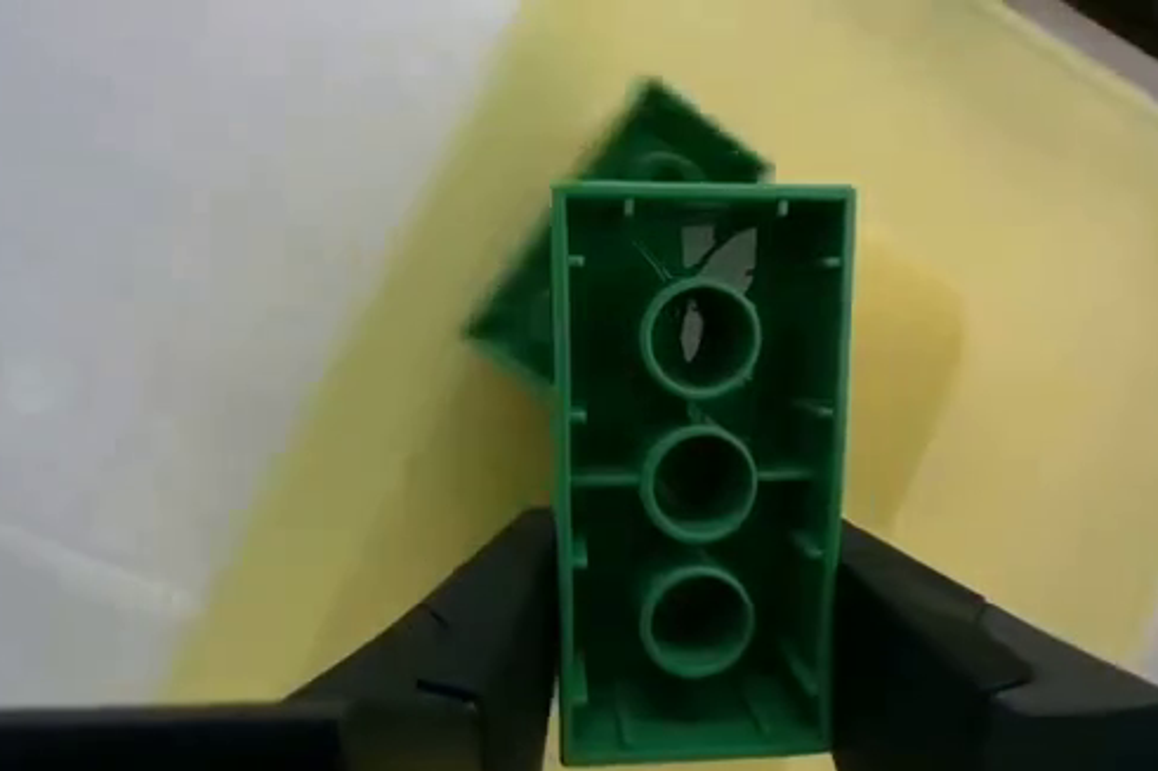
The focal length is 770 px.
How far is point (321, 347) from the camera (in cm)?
16.4
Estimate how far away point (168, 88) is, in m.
0.162
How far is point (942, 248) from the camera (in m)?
0.174
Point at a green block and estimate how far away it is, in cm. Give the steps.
Location: (701, 357)
Endpoints: (702, 185), (702, 758)
Size in pixels = 758 − 185 = 573 px
Physical size ≈ 6.4 cm
Distance = focal length × physical size ÷ size in pixels = 770 × 6.4 ÷ 573 = 8.6 cm
